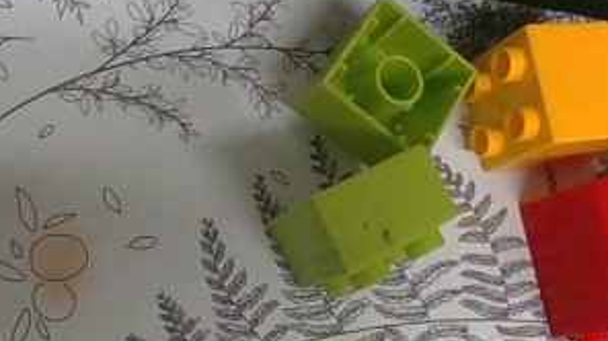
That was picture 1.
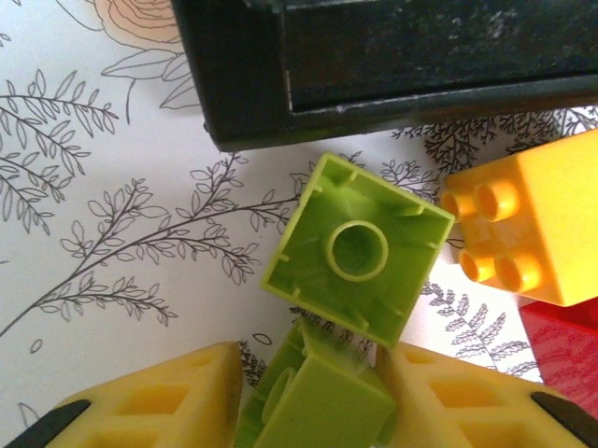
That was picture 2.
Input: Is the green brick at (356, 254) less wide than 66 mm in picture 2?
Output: yes
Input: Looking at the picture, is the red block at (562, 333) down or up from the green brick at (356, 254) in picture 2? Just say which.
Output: down
